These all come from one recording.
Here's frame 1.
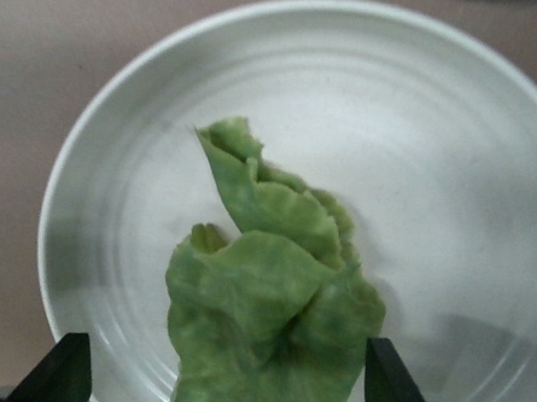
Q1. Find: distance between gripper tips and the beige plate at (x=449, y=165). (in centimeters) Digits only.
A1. 10.3

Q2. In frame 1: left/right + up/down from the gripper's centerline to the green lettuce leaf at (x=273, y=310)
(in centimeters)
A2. 1.5 to the right, 2.1 up

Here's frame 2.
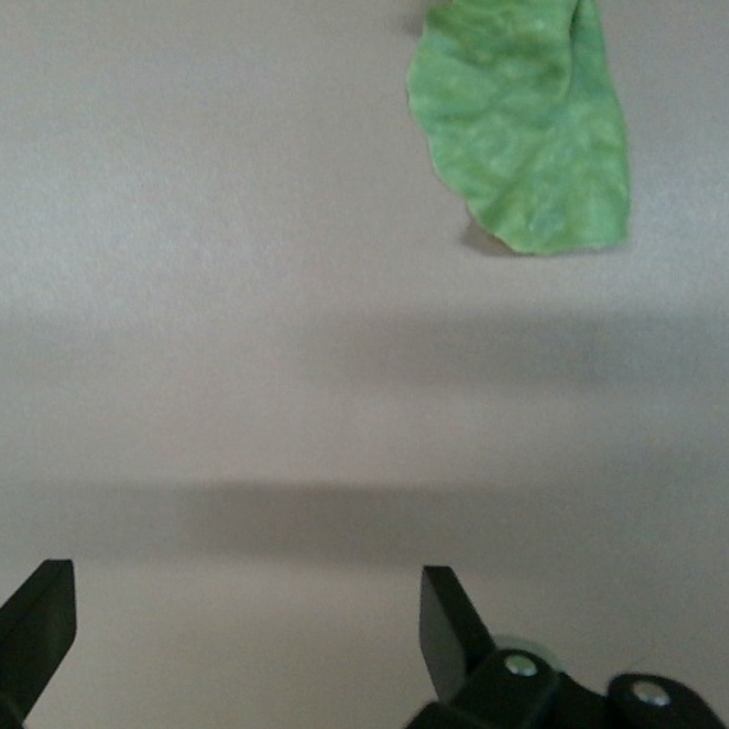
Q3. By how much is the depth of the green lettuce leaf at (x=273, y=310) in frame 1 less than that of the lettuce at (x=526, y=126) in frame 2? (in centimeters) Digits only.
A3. 6.3

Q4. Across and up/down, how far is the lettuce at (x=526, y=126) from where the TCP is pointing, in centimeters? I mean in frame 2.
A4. 10.0 to the right, 14.8 up

